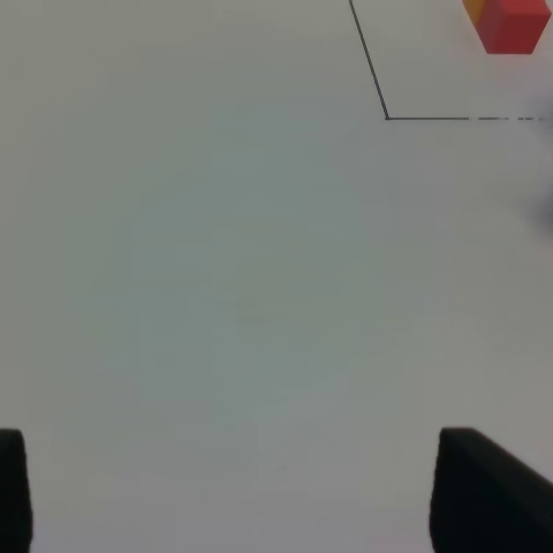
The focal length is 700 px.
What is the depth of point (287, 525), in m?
0.34
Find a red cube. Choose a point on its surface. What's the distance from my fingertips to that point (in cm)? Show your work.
Where the fingertips would meet: pixel (238, 451), depth: about 12.4 cm
Red cube: pixel (510, 25), depth: about 59.5 cm
Ahead = object depth - fingertip depth = 59.5 - 12.4 = 47.1 cm
Right of the fingertips: about 24.2 cm
Down from the fingertips: about -24.5 cm
Straight-line distance = sqrt(ahead^2 + right^2 + down^2) = sqrt(47.1^2 + 24.2^2 + (-24.5)^2) = 58.3 cm
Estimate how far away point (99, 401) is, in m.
0.37
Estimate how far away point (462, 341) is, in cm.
41.7
